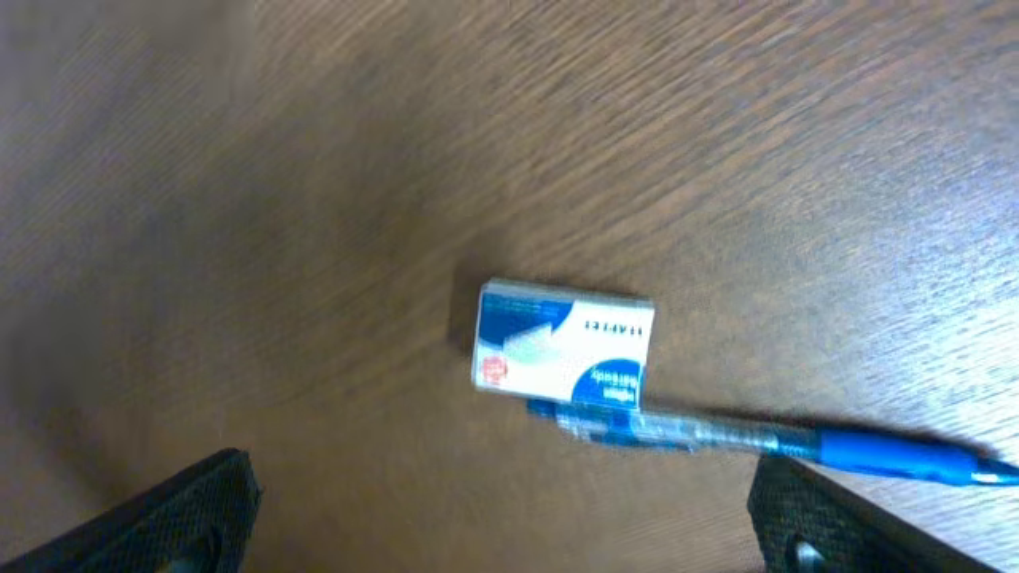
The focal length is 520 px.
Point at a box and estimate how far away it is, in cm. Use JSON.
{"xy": [561, 341], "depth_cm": 15.4}
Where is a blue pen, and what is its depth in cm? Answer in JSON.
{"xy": [862, 452], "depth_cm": 15.1}
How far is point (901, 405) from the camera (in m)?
0.15
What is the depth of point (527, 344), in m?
0.16
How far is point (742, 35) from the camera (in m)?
0.14
